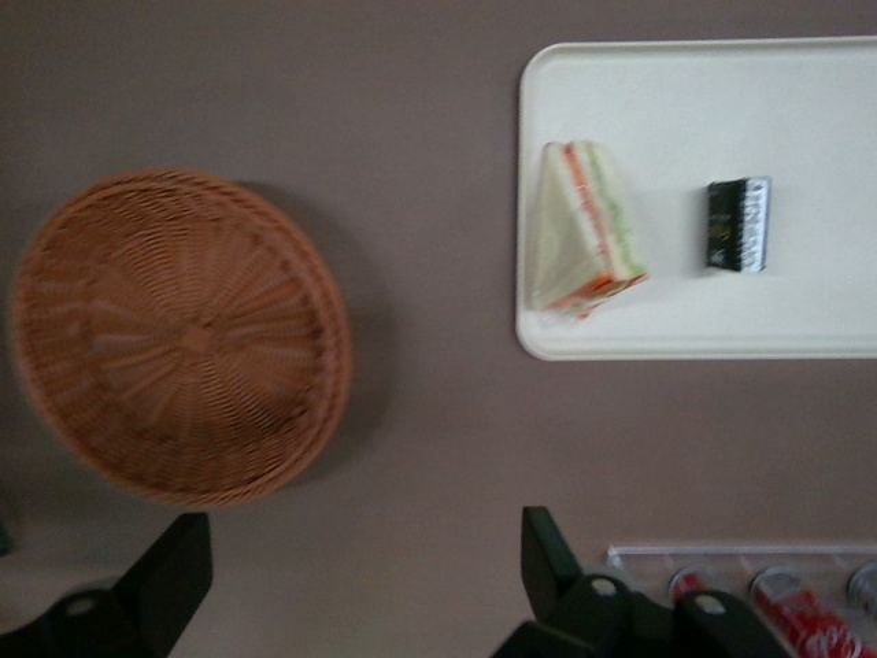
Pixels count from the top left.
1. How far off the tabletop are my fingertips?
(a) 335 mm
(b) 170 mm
a
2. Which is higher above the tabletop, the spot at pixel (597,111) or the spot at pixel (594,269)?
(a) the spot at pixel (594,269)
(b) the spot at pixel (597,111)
a
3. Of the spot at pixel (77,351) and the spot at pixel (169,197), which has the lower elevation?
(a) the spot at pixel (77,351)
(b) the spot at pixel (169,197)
a
